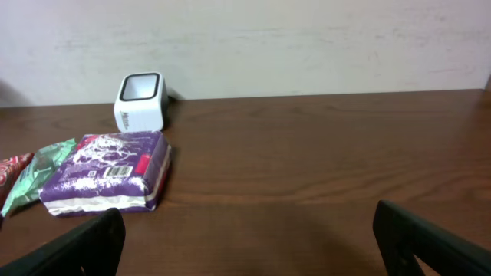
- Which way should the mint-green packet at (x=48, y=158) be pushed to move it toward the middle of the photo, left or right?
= right
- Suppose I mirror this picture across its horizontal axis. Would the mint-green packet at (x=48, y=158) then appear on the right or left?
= left
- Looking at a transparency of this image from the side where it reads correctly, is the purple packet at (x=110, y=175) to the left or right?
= left
